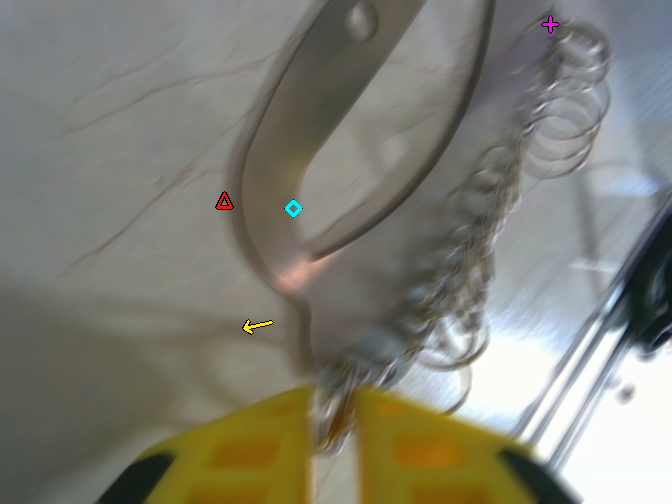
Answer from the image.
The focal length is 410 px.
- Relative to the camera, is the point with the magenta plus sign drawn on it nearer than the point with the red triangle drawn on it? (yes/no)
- no
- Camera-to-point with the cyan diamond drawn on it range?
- 9.4 centimetres
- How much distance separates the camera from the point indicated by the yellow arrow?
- 9.1 centimetres
